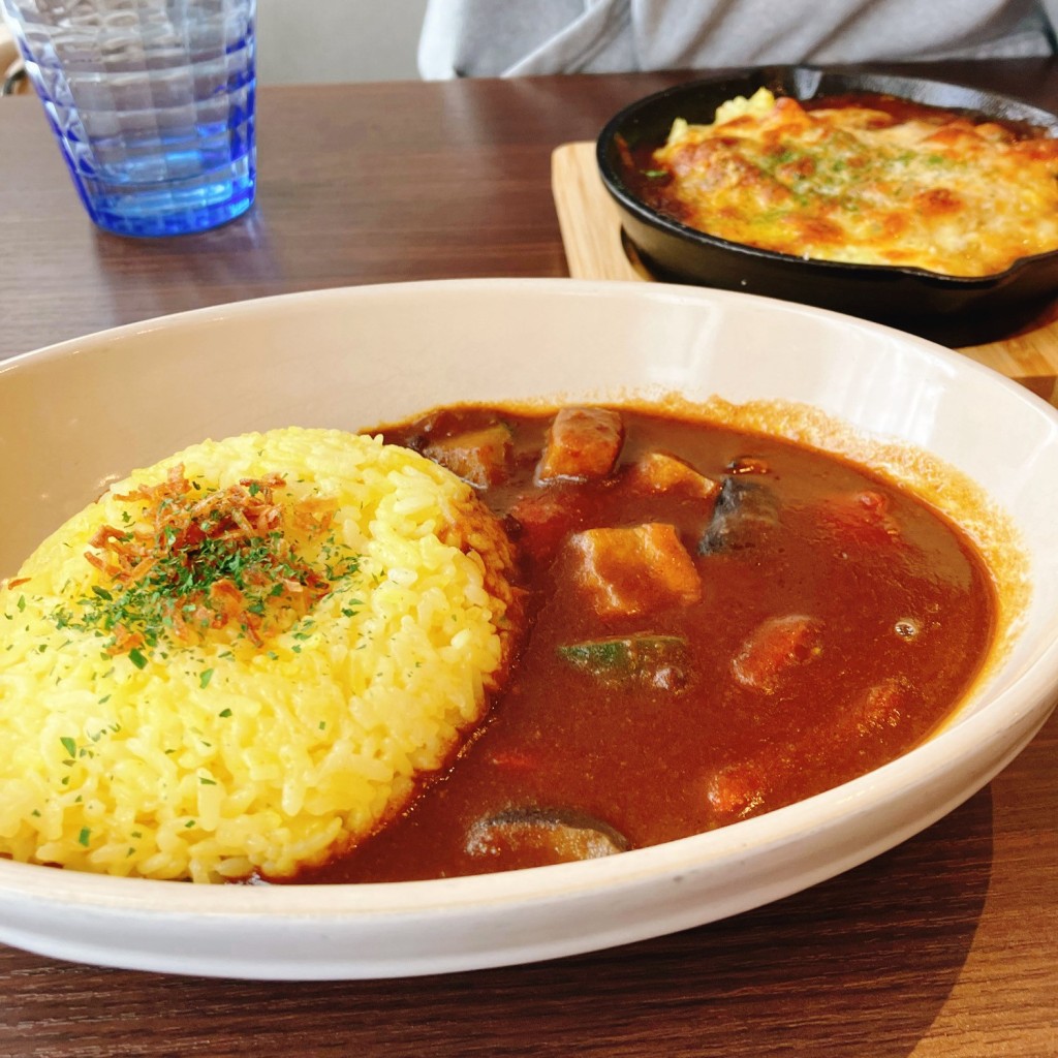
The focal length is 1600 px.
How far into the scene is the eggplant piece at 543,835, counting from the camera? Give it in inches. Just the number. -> 11.8
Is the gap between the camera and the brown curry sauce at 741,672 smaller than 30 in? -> yep
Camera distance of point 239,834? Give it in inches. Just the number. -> 11.7
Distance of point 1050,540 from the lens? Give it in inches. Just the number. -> 13.3
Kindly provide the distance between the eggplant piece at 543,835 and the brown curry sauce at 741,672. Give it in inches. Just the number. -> 2.3
